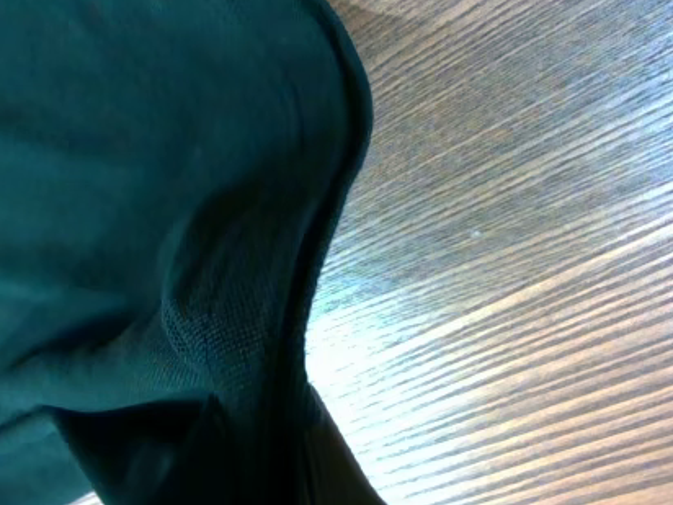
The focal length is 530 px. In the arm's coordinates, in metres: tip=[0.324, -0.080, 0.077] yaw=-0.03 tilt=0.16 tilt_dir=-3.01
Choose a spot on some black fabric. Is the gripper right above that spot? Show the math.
Black fabric: pixel (61, 93)
Where the gripper would land: (316, 208)
Offset right in the image ≈ -0.083 m
Offset up in the image ≈ 0.033 m
Image right, in the arm's axes = (cos(yaw), sin(yaw)) = (cos(-0.03), sin(-0.03)) = (1.000, -0.030)
Image up, in the arm's axes = (-sin(yaw), cos(yaw)) = (0.030, 1.000)
Move = offset right × image right + offset up × image up = -0.083 × (1.000, -0.030) + 0.033 × (0.030, 1.000) = (-0.082, 0.035) m
Target = tip + move = (0.324, -0.080) + (-0.082, 0.035) = (0.242, -0.045) m
Distance to move = √((-0.082)² + 0.035²) = 0.089 m
Lined up (within 0.02 m)? 0.089 ≥ 0.02, so no
